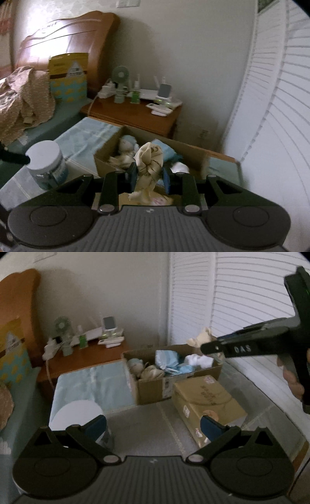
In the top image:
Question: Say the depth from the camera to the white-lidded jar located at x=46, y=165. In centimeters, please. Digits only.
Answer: 23

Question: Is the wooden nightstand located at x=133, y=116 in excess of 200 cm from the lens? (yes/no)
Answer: No.

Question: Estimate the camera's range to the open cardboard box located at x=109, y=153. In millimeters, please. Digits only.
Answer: 319

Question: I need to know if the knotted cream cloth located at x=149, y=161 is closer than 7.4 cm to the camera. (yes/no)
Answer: No.

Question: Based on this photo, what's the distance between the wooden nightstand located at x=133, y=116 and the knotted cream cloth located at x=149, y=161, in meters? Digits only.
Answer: 0.56

